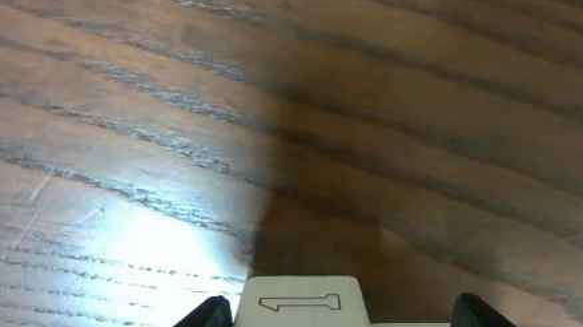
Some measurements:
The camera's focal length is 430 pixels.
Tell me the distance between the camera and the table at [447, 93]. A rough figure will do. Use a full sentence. The z-distance from the camera to the table at [447, 93] is 10 centimeters.
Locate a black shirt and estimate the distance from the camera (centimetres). I don't see a black shirt.
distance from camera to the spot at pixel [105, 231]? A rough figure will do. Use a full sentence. The z-distance from the camera to the spot at pixel [105, 231] is 11 centimeters.
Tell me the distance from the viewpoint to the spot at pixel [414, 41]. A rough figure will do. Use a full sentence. The spot at pixel [414, 41] is at a depth of 10 centimeters.
